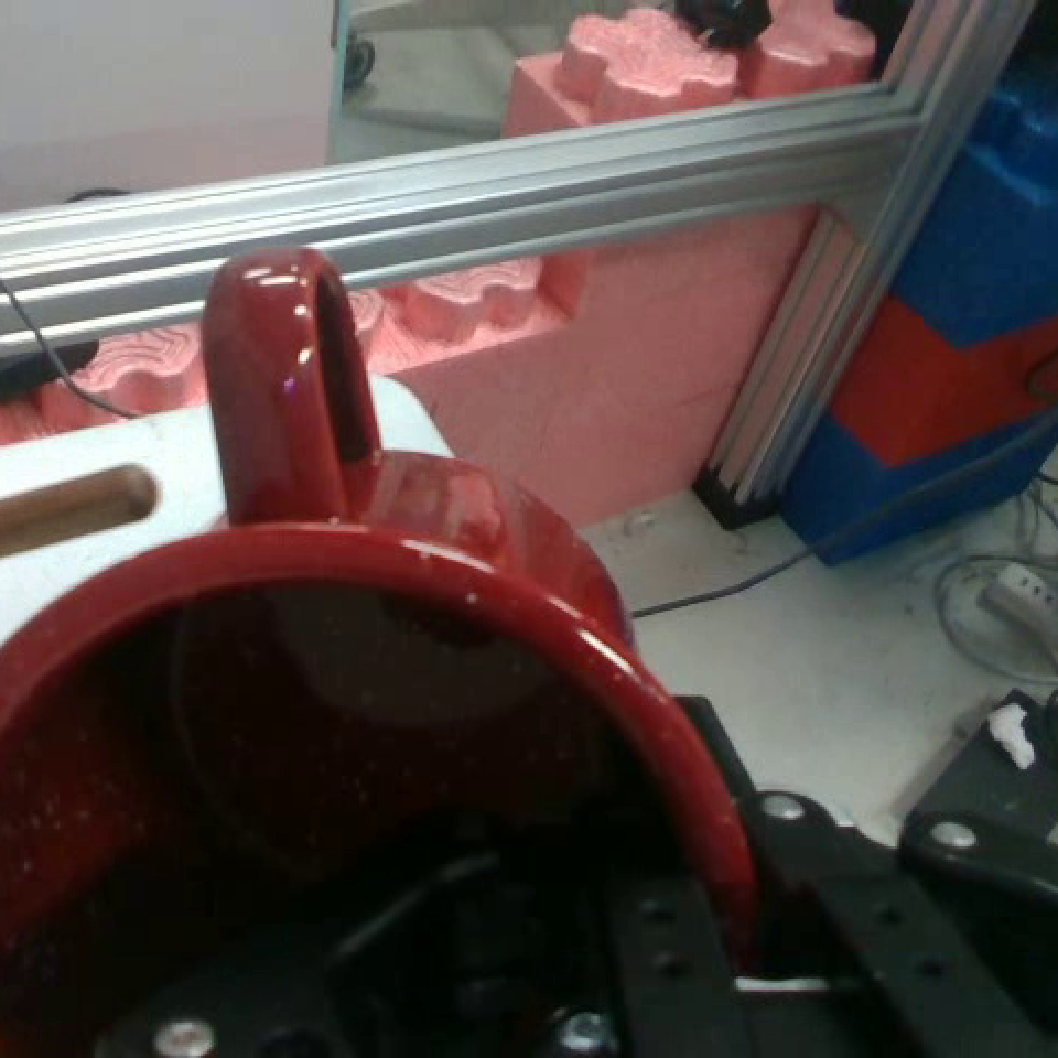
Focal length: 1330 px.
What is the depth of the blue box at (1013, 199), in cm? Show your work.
Physical size ~ 22.1 cm
Edges: (1013, 71), (1013, 329)
Apparent size = 329 - 71 = 258 px
Distance from the camera = focal length * physical size / apparent size = 1330 * 22.1 / 258 = 113.9 cm
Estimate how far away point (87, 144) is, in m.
1.00
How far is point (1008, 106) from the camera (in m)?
1.09
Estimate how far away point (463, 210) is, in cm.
90.3
